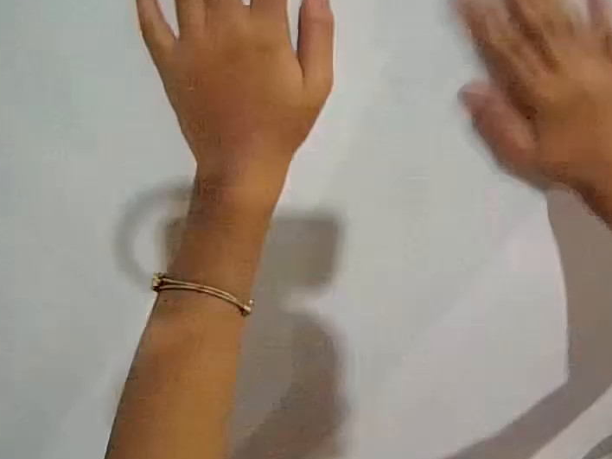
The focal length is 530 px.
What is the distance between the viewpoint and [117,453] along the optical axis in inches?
9.55

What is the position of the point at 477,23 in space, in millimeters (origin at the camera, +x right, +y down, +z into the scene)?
(96, -117, 275)

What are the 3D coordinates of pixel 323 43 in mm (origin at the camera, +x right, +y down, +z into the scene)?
(9, -98, 268)

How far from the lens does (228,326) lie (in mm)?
278

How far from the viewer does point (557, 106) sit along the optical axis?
280 mm

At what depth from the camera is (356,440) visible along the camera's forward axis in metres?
0.550

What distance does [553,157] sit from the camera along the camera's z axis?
29.9 centimetres

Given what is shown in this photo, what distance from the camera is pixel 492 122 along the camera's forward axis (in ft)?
1.003

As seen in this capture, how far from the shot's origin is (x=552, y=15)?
26.2 cm

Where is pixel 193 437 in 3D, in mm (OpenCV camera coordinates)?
(-57, 103, 245)

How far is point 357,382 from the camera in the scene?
0.486 m

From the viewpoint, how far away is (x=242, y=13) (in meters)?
0.251
